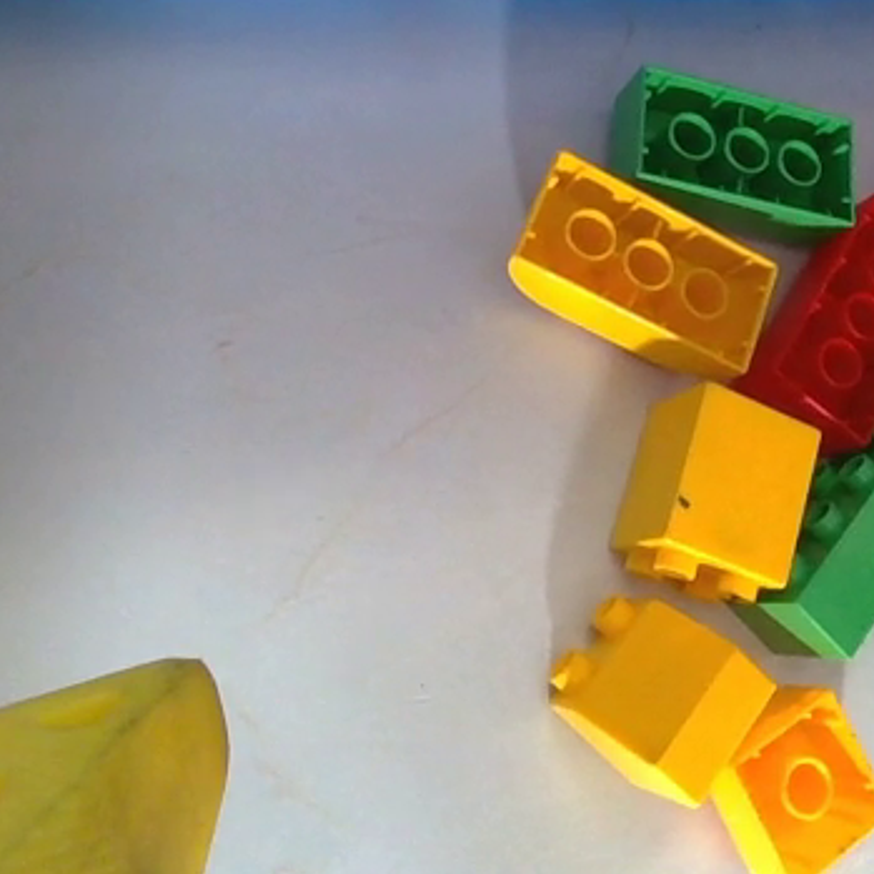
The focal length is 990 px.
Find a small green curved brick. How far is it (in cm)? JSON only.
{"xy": [760, 166], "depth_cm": 25.7}
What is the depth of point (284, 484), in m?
0.217
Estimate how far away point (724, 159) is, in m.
0.254
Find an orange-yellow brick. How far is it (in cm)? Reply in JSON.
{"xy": [609, 256], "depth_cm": 23.7}
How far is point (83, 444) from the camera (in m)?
0.206
